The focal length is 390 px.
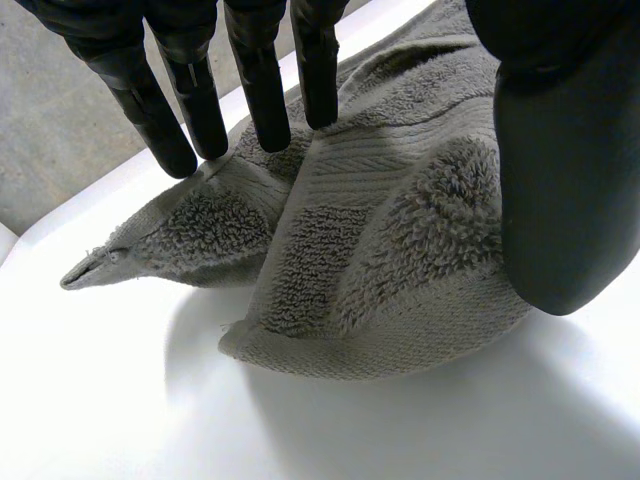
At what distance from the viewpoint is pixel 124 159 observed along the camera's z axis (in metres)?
0.621

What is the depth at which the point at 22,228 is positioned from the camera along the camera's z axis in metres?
0.605

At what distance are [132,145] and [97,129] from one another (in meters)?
0.052

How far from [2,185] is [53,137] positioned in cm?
10.4

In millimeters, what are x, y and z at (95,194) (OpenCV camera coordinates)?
(-326, -71, 564)

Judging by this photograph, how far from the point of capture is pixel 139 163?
0.573 meters

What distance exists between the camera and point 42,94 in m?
0.550

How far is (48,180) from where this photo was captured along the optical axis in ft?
1.957

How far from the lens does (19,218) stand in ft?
1.971

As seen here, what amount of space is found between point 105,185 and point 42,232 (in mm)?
106

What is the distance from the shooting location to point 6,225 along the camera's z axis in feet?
1.955

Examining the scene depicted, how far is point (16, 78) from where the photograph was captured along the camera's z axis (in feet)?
1.747

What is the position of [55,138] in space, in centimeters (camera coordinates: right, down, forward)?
(-39.4, -15.6, 57.8)

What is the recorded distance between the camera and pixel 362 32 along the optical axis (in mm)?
542

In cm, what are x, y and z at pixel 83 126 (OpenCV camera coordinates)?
(-35.6, -17.5, 58.4)
